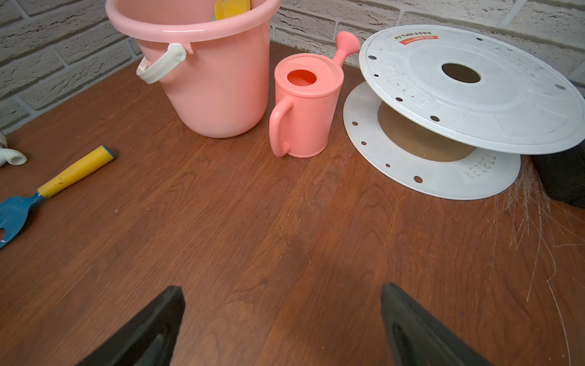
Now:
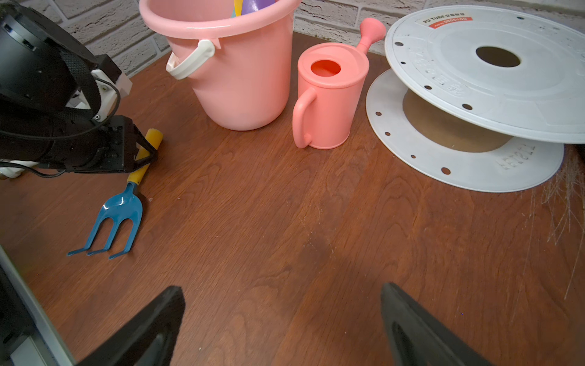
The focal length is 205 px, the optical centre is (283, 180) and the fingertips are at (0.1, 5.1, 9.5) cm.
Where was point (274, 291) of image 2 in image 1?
[249, 307]
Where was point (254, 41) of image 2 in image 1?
[230, 47]
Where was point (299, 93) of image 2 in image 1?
[276, 102]
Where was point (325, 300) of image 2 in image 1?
[302, 314]
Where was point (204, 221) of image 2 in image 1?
[176, 233]
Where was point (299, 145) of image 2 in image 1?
[277, 154]
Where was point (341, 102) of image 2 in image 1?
[318, 111]
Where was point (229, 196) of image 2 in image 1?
[204, 207]
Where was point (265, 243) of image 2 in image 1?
[241, 255]
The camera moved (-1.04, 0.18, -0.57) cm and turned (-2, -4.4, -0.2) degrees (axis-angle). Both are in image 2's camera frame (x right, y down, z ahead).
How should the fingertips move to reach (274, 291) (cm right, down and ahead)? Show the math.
In image 1: (249, 307)
Lens distortion: small
Without the rotation = (249, 307) rotated by (2, 4.4, 0.2) degrees = (265, 296)
Parallax in x = 265 - 274 = -9 px, too small to triangulate
Depth by eye ≈ 24.9 cm
Right of the camera ≈ -1.1 cm
Down from the camera ≈ 12.6 cm
From the fingertips = (right, down, depth) - fingertips = (-1.1, 12.6, 24.9) - (0.1, 5.1, 9.5) = (-1.2, 7.5, 15.4) cm
If I closed now, would that point be between the fingertips? no
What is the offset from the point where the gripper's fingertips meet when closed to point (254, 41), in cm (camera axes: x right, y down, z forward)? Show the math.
In image 1: (230, 47)
Lens distortion: small
Without the rotation = (230, 47) rotated by (2, 4.4, 0.2) degrees = (246, 39)
Parallax in x = 246 - 254 = -8 px, too small to triangulate
Depth by eye ≈ 25.1 cm
Right of the camera ≈ -3.5 cm
Down from the camera ≈ -15.9 cm
From the fingertips = (right, down, depth) - fingertips = (-3.5, -15.9, 25.1) - (0.1, 5.1, 9.5) = (-3.6, -21.0, 15.6) cm
If I closed now, would that point be between the fingertips? no
